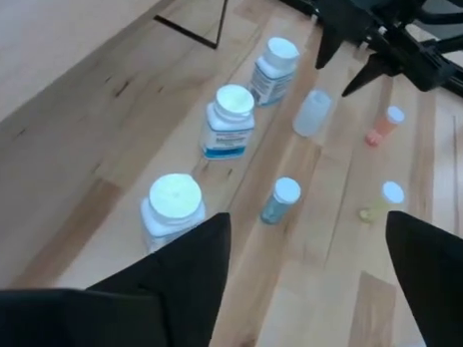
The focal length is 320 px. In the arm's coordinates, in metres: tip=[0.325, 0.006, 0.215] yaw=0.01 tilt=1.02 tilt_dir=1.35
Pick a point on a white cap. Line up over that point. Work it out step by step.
White cap: pixel (172, 202)
Where the gripper would land: (203, 335)
Offset right in the image ~ -0.048 m
Offset up in the image ~ 0.076 m
Image right, in the arm's axes = (cos(yaw), sin(yaw)) = (cos(0.01), sin(0.01)) = (1.000, 0.010)
Image up, in the arm's axes = (-sin(yaw), cos(yaw)) = (-0.010, 1.000)
Move = offset right * image right + offset up * image up = -0.048 * (1.000, 0.010) + 0.076 * (-0.010, 1.000) = (-0.049, 0.076) m
Target = tip + move = (0.325, 0.006) + (-0.049, 0.076) = (0.276, 0.082) m
Length of the move = sqrt((-0.049)**2 + 0.076**2) = 0.090 m
Already lined up (within 0.02 m)? 0.090 >= 0.02, so no
